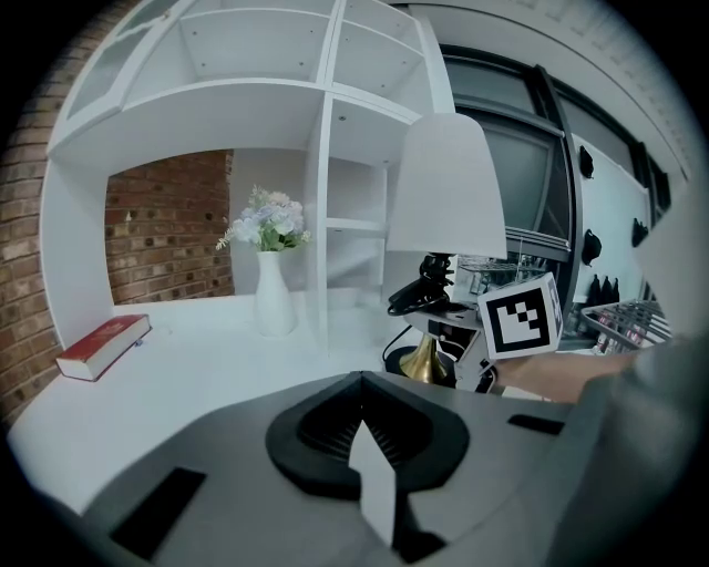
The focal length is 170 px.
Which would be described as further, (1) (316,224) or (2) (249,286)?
(2) (249,286)

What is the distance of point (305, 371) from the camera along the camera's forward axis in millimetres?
270

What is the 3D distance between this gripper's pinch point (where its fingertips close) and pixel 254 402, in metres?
0.074

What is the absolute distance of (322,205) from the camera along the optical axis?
23.9 centimetres

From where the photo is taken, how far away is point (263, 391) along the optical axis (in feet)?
0.705

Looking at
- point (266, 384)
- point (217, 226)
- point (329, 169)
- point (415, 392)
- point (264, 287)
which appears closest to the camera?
point (415, 392)

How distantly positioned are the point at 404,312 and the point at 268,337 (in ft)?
1.046

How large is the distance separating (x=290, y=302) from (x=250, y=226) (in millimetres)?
196

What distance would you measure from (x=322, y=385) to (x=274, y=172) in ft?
3.290

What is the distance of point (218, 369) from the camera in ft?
0.778

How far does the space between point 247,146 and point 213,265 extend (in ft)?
2.149

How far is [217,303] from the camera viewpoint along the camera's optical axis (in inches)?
15.12

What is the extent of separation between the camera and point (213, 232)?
2.252 ft

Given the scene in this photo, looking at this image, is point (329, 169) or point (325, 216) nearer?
point (325, 216)

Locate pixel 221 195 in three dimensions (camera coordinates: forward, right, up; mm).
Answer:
(683, -725, 480)

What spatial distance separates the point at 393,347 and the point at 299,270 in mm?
339

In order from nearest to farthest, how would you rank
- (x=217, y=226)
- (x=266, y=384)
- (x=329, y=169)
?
(x=266, y=384), (x=329, y=169), (x=217, y=226)

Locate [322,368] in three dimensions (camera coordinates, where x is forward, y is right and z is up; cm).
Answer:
(28.2, -6.2, -15.1)

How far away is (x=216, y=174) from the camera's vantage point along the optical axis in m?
0.621

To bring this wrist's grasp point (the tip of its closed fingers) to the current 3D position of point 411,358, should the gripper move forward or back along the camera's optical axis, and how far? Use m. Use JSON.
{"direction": "forward", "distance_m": 0.144}

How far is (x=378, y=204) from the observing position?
522 millimetres

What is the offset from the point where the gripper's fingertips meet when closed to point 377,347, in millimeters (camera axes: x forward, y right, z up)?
(238, 35, -81)

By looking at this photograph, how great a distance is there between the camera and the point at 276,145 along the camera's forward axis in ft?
1.152

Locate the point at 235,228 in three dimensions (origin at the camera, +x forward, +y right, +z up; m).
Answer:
(0.316, -0.272, 0.127)

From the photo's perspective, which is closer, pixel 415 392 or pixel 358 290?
pixel 415 392

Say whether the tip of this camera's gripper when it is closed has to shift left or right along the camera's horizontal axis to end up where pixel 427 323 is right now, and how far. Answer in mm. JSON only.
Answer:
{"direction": "right", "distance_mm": 83}

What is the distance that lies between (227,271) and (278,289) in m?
0.723
